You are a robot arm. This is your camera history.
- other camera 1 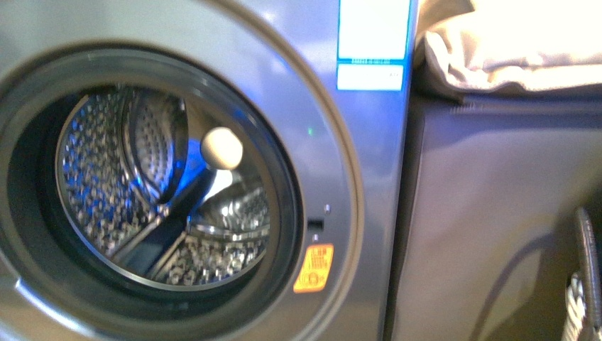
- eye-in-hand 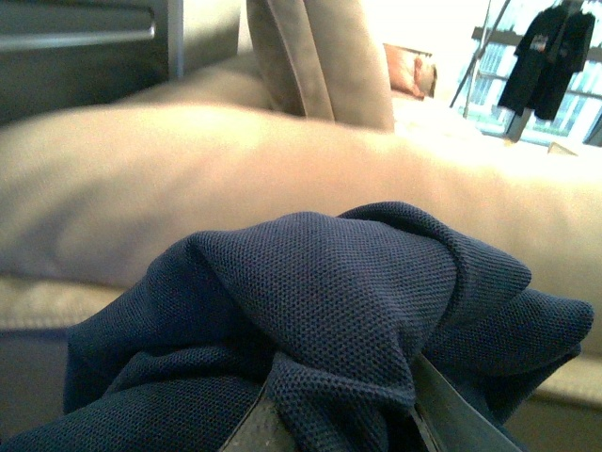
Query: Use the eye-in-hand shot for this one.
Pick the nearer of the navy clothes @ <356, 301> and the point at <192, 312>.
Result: The navy clothes @ <356, 301>
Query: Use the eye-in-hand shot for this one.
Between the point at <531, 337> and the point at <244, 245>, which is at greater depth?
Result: The point at <531, 337>
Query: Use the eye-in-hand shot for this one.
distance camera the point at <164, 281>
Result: About 9.1 cm
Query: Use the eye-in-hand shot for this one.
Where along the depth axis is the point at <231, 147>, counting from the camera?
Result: About 23.5 cm
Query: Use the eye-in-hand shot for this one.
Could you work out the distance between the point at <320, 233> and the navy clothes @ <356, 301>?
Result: About 1.6 cm
